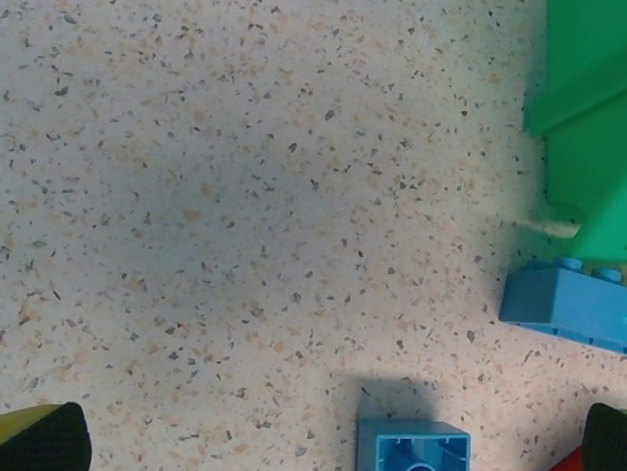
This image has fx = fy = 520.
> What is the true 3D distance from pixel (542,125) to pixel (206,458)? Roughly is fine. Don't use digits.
seven inches
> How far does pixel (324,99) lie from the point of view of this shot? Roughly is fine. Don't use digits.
eight inches
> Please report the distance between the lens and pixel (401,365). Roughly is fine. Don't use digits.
seven inches
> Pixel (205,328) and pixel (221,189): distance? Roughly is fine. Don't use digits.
two inches
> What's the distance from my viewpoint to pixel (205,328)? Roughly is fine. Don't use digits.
seven inches
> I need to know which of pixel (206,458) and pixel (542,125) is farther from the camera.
pixel (542,125)
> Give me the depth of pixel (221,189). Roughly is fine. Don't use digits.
seven inches
